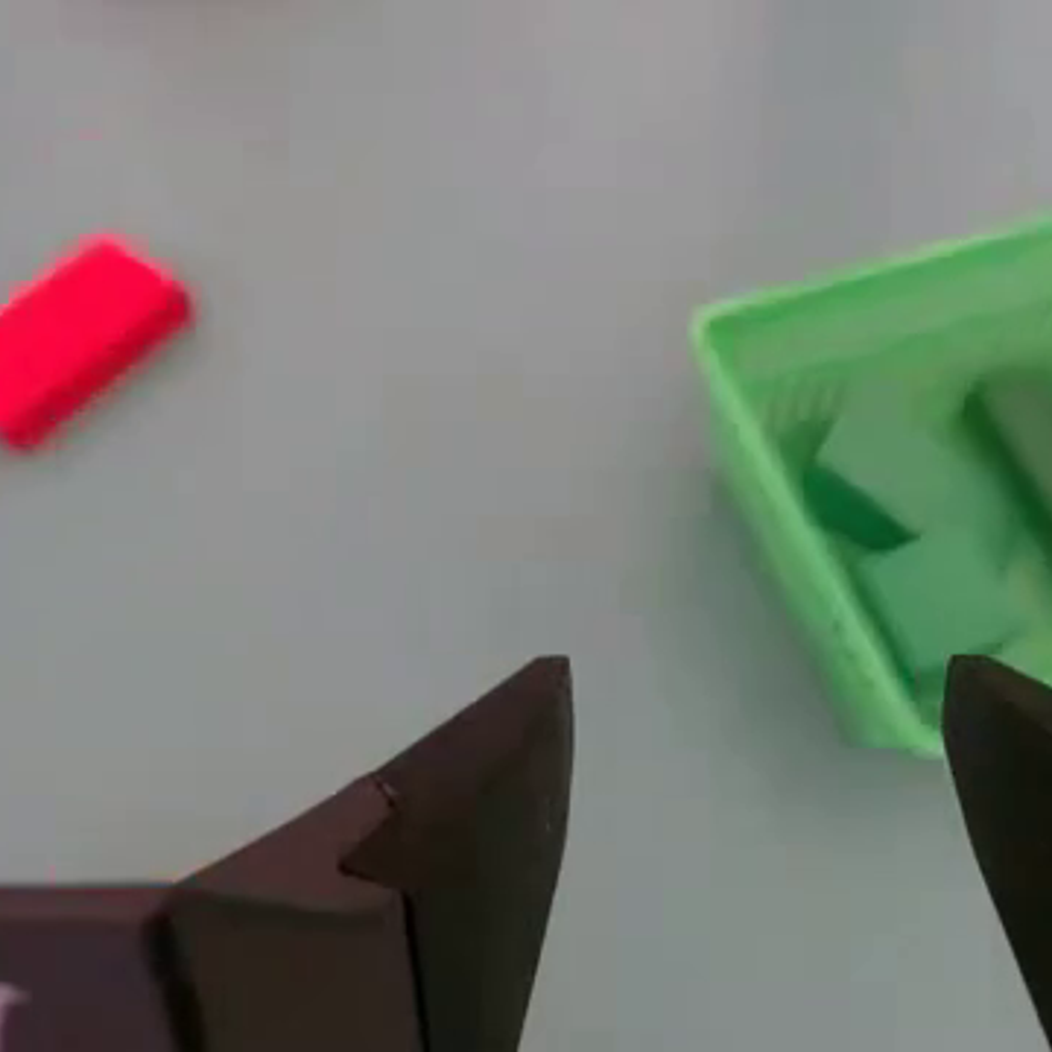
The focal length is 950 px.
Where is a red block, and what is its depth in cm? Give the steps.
Location: (83, 322)
Edge pixels: (21, 293), (101, 390)
Apparent size = √((101 - 21)² + (390 - 293)²) = 126 px
True size ≈ 3.3 cm
Depth = focal length × true size / apparent size = 950 × 3.3 / 126 = 24.9 cm
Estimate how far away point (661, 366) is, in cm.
27.8
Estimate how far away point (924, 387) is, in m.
0.270
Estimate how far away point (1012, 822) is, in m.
0.088
